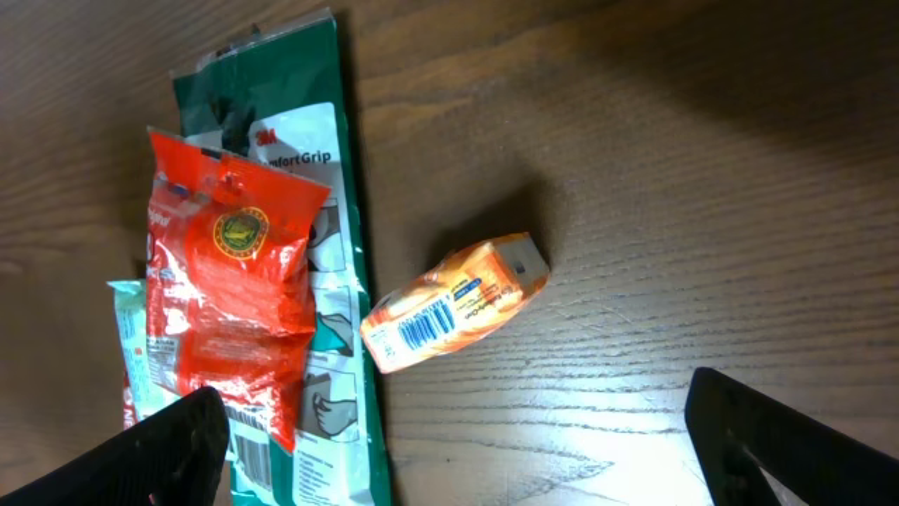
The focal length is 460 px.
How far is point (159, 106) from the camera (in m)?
0.302
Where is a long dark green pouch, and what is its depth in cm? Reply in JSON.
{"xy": [260, 92], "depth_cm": 25.4}
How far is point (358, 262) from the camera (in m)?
0.239
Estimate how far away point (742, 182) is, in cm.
17.5
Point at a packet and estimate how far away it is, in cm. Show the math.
Location: (438, 315)
Edges: (435, 269), (477, 340)
Apparent span = sqrt((477 - 435)^2 + (340 - 269)^2) = 82 px
True span: about 3.2 cm
Depth = focal length * true span / apparent span = 460 * 3.2 / 82 = 18.0 cm
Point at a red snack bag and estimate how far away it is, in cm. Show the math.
Location: (232, 208)
Edges: (148, 284), (312, 300)
Apparent span = sqrt((312 - 148)^2 + (300 - 284)^2) = 165 px
True span: about 8.6 cm
Depth = focal length * true span / apparent span = 460 * 8.6 / 165 = 24.0 cm
